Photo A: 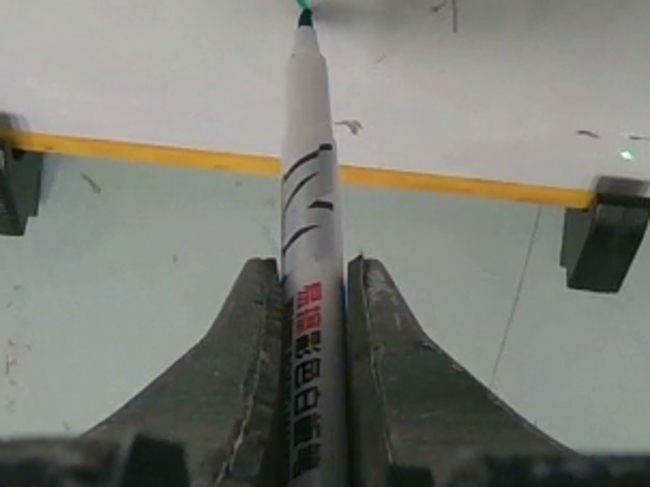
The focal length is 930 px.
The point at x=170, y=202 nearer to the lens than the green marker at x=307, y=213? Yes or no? No
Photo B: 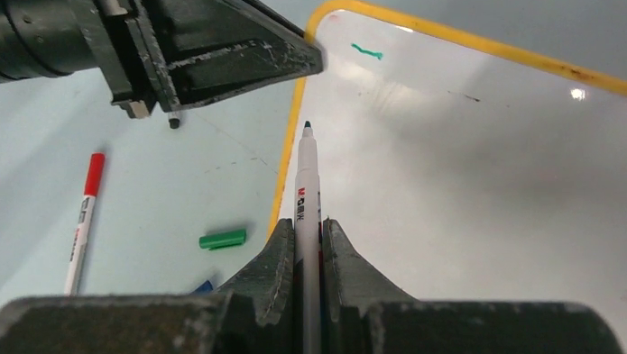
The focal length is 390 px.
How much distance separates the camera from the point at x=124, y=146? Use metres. 0.382 metres
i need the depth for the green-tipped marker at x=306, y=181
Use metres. 0.151 metres
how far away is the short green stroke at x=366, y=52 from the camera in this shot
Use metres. 0.212 metres
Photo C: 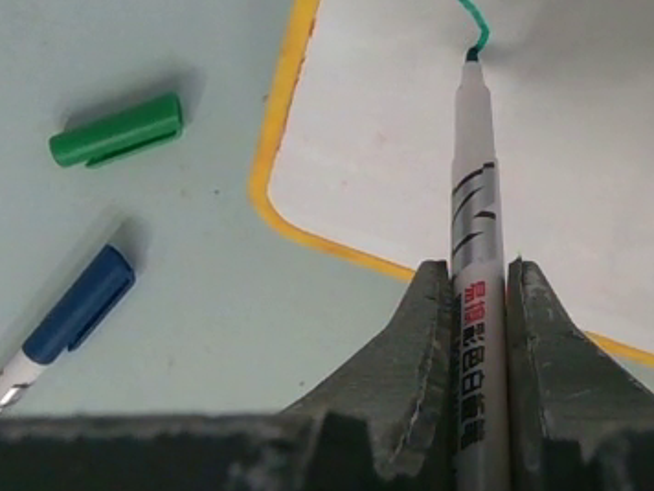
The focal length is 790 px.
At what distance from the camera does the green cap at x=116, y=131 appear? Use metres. 0.269 metres
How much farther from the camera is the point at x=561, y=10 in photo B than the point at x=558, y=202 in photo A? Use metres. 0.167 metres
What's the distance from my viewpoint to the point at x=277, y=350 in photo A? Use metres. 0.103 metres
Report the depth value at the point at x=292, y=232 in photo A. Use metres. 0.139 metres
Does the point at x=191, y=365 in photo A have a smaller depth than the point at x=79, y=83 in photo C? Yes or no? Yes
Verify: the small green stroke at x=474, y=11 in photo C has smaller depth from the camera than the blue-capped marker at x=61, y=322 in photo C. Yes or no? Yes
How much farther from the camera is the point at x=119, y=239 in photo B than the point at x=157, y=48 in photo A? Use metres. 0.157 metres
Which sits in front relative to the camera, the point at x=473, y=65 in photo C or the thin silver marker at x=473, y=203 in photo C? The thin silver marker at x=473, y=203 in photo C
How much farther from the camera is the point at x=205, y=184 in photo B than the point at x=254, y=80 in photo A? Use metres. 0.162 metres
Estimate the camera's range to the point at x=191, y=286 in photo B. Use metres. 0.339 metres
